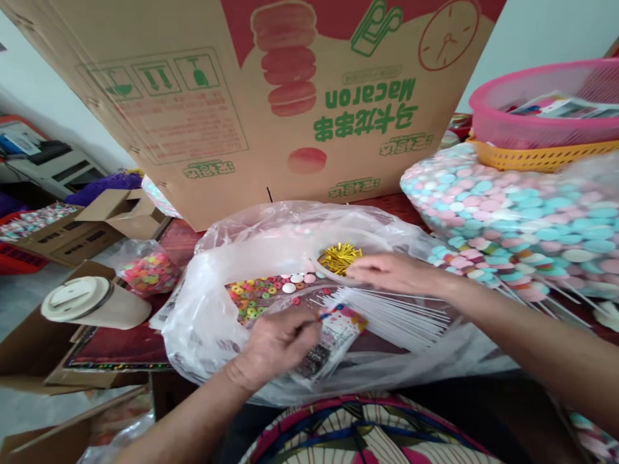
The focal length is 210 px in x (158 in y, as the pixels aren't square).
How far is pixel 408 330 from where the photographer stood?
352 millimetres

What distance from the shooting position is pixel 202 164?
1.397ft

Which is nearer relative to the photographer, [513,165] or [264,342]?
[264,342]

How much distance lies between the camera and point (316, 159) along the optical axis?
1.640ft

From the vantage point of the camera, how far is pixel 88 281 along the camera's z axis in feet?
0.966

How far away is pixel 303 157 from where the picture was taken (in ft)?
1.582

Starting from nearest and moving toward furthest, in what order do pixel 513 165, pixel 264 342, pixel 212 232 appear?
pixel 264 342
pixel 212 232
pixel 513 165

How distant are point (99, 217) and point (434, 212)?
5.815ft

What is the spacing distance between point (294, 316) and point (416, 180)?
0.499 m

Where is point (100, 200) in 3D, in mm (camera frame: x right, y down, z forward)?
(-1459, -289, 1298)

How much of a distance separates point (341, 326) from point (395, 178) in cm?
54.3

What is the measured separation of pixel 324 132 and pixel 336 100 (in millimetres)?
72

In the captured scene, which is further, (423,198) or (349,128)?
(423,198)

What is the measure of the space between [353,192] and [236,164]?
0.348 m

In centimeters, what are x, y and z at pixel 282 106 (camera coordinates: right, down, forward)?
(-5.1, -31.1, 38.6)

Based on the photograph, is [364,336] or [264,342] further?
[364,336]

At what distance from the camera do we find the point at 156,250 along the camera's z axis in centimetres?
41.9

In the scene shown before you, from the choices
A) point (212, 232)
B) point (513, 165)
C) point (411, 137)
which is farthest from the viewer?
point (411, 137)

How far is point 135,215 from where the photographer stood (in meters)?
1.207

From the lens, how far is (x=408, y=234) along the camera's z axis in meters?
0.430

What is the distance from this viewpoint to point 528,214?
0.384 metres

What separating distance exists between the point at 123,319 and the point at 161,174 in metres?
0.385

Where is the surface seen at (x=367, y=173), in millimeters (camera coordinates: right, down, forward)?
(157, -214, 586)
